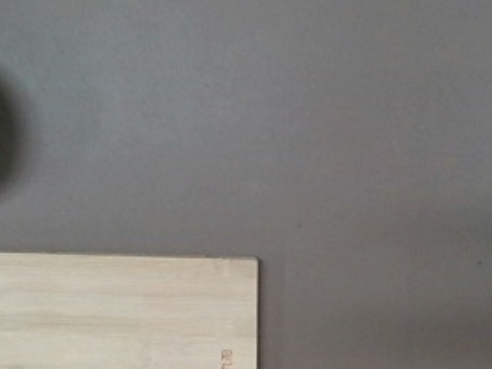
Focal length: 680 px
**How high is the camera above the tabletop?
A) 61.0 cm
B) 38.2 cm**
A) 61.0 cm

